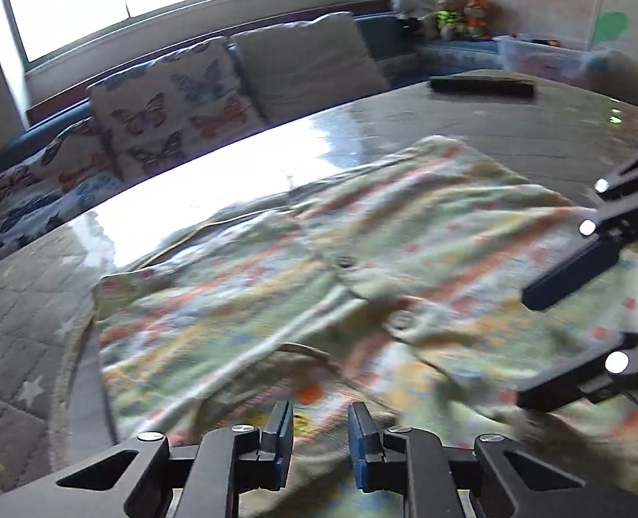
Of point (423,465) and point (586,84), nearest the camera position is point (423,465).
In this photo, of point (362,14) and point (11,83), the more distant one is point (362,14).
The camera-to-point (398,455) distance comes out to 10 centimetres.
